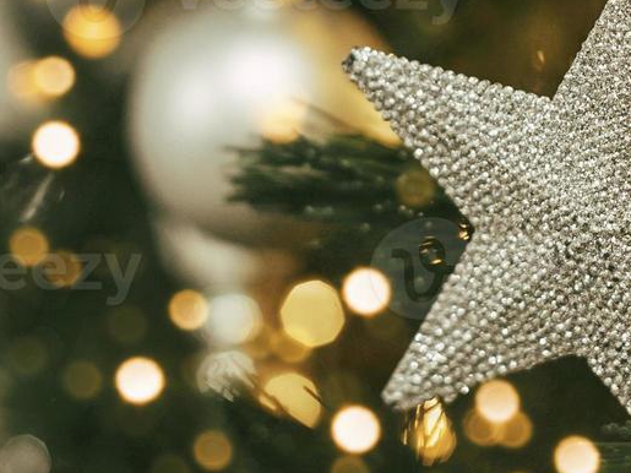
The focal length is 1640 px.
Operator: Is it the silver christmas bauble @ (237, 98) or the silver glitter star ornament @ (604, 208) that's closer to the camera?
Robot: the silver glitter star ornament
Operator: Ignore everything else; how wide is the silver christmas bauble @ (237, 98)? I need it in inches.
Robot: approx. 2.6 inches
